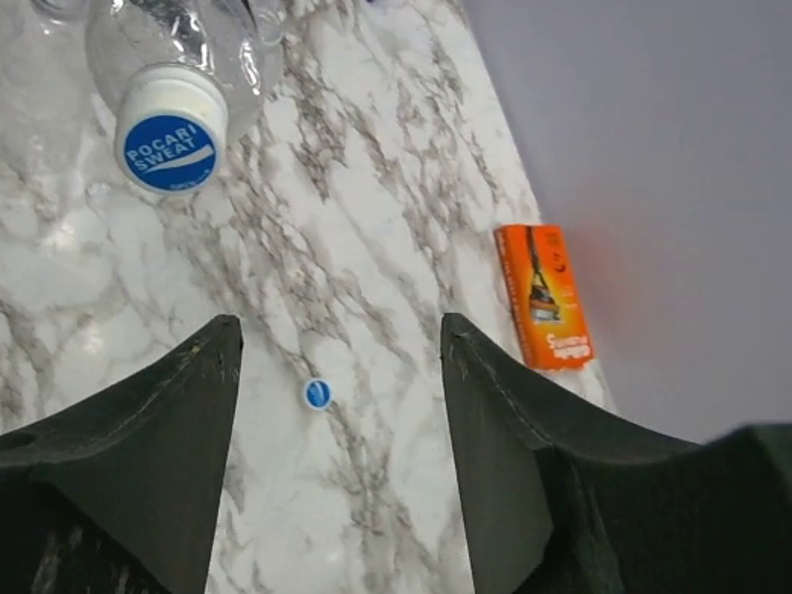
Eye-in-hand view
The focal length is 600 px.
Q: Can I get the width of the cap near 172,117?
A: 27 mm
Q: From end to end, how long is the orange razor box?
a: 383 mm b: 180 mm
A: b
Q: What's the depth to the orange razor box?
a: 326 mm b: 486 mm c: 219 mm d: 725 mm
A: d
